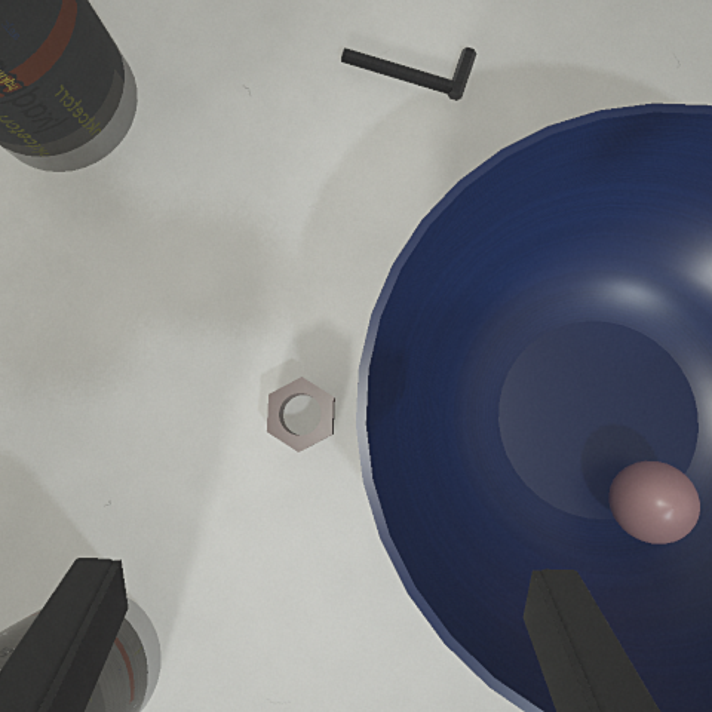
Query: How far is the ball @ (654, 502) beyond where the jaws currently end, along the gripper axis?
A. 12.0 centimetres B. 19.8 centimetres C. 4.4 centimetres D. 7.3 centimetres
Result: D
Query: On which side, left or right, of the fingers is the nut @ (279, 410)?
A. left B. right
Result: A
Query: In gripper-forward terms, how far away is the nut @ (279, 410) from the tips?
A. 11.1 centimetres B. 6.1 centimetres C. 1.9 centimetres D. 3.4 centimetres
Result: A
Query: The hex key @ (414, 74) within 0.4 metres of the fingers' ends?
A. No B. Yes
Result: B
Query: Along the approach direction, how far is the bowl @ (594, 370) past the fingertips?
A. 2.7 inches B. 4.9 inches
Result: B
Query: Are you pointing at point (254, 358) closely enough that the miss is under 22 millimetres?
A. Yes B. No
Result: B
